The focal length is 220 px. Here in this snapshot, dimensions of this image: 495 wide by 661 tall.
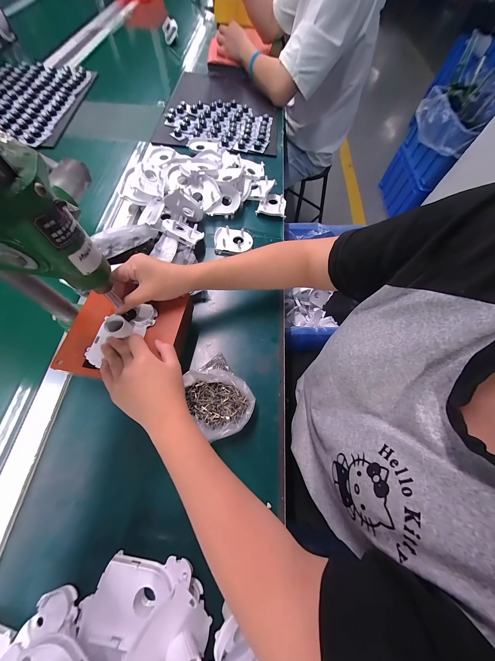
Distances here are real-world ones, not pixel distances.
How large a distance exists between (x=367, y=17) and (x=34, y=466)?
1220mm

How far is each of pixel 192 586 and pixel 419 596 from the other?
242 millimetres

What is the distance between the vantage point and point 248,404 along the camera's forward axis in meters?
0.318

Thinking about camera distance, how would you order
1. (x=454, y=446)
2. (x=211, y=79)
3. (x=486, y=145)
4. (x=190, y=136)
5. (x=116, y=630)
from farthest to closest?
(x=486, y=145), (x=211, y=79), (x=190, y=136), (x=116, y=630), (x=454, y=446)

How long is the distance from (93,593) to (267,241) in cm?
60.7

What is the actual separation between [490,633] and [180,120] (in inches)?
39.78

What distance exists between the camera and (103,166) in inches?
24.42

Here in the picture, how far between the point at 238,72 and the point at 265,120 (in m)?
0.304

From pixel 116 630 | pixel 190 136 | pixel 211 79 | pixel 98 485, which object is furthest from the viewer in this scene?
pixel 211 79

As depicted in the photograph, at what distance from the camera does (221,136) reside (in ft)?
2.055

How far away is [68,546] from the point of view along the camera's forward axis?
10.33 inches

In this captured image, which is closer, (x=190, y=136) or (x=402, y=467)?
(x=402, y=467)

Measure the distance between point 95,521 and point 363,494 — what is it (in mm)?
327

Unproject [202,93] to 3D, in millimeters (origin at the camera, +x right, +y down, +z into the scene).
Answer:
(-182, -956, 870)

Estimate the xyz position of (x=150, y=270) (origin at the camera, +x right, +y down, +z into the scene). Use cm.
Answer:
(-12.9, -8.1, 28.7)

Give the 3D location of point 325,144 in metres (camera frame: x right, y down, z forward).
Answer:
(0.338, -0.810, 0.937)

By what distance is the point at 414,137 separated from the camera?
1156 millimetres

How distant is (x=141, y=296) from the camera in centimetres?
29.4

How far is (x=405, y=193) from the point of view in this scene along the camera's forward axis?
133.7cm

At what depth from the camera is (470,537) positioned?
143 millimetres

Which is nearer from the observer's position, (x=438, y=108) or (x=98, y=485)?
(x=98, y=485)

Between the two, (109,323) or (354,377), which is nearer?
(354,377)

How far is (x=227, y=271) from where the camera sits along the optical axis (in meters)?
0.332
